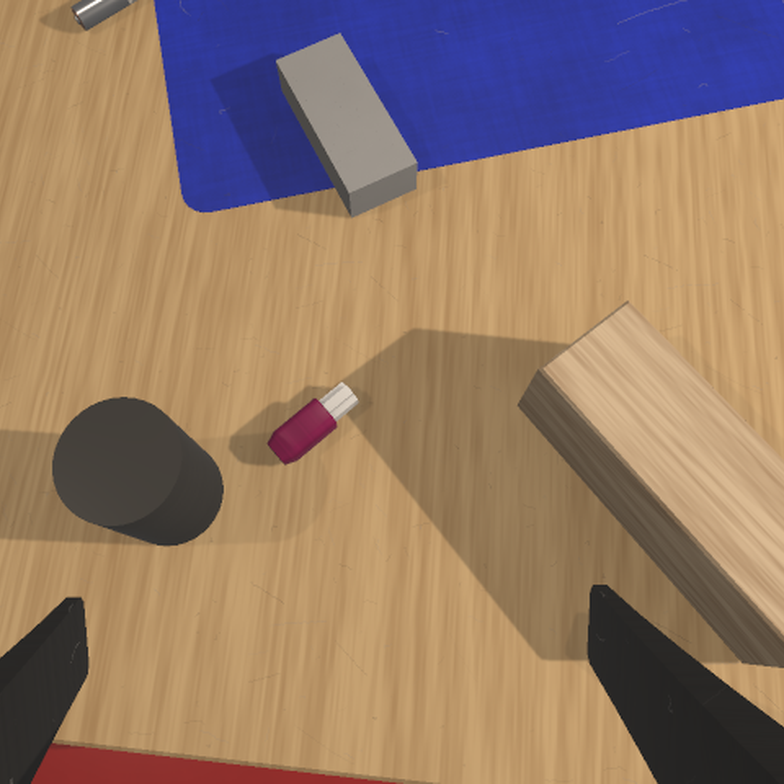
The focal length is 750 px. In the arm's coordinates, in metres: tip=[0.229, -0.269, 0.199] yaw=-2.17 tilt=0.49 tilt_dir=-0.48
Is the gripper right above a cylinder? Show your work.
Cylinder: at (136, 472)
Spot straight below the gripper: (367, 625)
Offset right in the picture: about -0.084 m
Offset up in the picture: about 0.057 m
Picture right, in the arm's axes = (cos(yaw), sin(yaw)) = (cos(-2.17), sin(-2.17)) = (-0.564, -0.826)
Picture up, in the arm's axes = (-sin(yaw), cos(yaw)) = (0.826, -0.564)
Move = offset right * picture right + offset up * picture up = -0.084 * (-0.564, -0.826) + 0.057 * (0.826, -0.564) = (0.094, 0.037) m
Goal = tip + move = (0.229, -0.269) + (0.094, 0.037) = (0.323, -0.232) m
Distance to move = sqrt(0.094^2 + 0.037^2) = 0.101 m
Lined up (within 0.02 m)? 0.101 >= 0.02, so no
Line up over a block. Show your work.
Block: at (703, 494)
Spot straight below the gripper: (367, 625)
Offset right in the picture: about 0.132 m
Offset up in the picture: about 0.045 m
Picture right, in the arm's axes = (cos(yaw), sin(yaw)) = (cos(-2.17), sin(-2.17)) = (-0.564, -0.826)
Picture up, in the arm's axes = (-sin(yaw), cos(yaw)) = (0.826, -0.564)
Move = offset right * picture right + offset up * picture up = 0.132 * (-0.564, -0.826) + 0.045 * (0.826, -0.564) = (-0.037, -0.134) m
Goal = tip + move = (0.229, -0.269) + (-0.037, -0.134) = (0.192, -0.403) m
Distance to move = sqrt((-0.037)^2 + (-0.134)^2) = 0.139 m
Lined up to begin with (within 0.02 m)? 0.139 >= 0.02, so no
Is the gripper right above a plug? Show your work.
Plug: at (311, 423)
Spot straight below the gripper: (367, 625)
Offset right in the picture: about -0.023 m
Offset up in the picture: about 0.090 m
Picture right, in the arm's axes = (cos(yaw), sin(yaw)) = (cos(-2.17), sin(-2.17)) = (-0.564, -0.826)
Picture up, in the arm's axes = (-sin(yaw), cos(yaw)) = (0.826, -0.564)
Move = offset right * picture right + offset up * picture up = -0.023 * (-0.564, -0.826) + 0.090 * (0.826, -0.564) = (0.087, -0.032) m
Goal = tip + move = (0.229, -0.269) + (0.087, -0.032) = (0.316, -0.301) m
Distance to move = sqrt(0.087^2 + (-0.032)^2) = 0.093 m
Lined up (within 0.02 m)? 0.093 >= 0.02, so no
